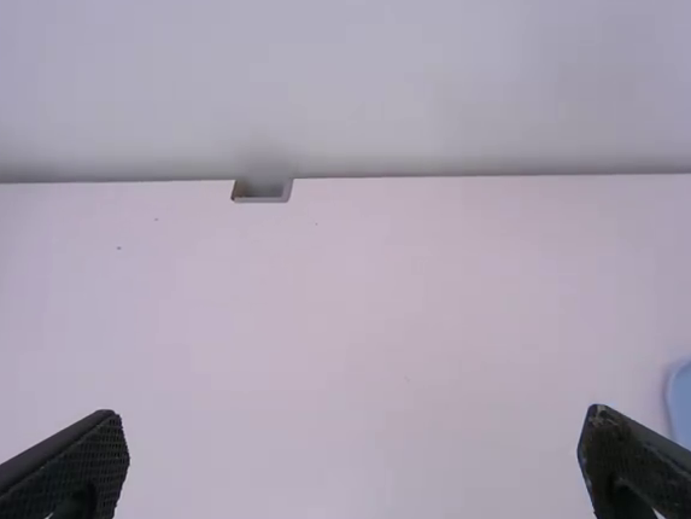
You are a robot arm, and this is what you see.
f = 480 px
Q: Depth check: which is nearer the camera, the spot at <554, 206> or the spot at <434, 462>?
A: the spot at <434, 462>
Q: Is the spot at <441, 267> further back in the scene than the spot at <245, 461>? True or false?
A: true
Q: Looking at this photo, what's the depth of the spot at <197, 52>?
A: 41.4 centimeters
